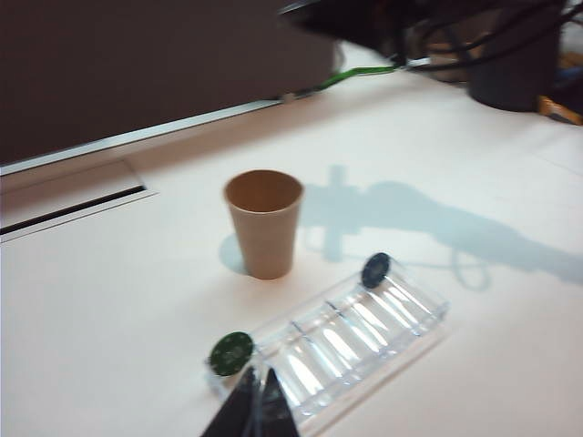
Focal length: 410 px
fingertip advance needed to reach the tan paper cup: 315 millimeters
